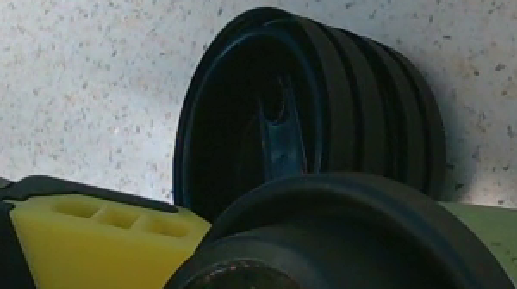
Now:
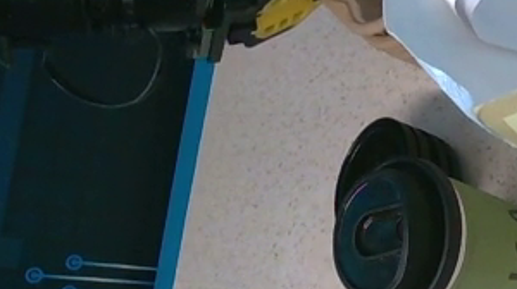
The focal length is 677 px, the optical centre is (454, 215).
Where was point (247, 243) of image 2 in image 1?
hidden
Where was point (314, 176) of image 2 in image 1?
[144, 109]
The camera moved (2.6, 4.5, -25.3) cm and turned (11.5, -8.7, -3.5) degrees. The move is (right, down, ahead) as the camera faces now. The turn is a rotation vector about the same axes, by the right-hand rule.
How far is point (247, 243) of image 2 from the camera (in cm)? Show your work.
Same point in image 1: hidden, so can't triangulate
Estimated depth ≈ 68.6 cm
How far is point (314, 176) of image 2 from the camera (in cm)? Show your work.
Same point in image 1: (144, 109)
Lens distortion: small
Corrected for the turn = (144, 109) rotated by (-11.5, 8.7, 3.5) degrees = (267, 233)
Disparity in y = 233 - 176 = 57 px
Pixels from centre = 233 - 215 = 18 px
Depth = (focal length · move down - pixels from centre · move ahead) / disparity = (677 · 4.5 - 18 · (-25.3)) / 57 = (3046.5 - (-455.4)) / 57 = 3501.9 / 57 = 61.4 cm
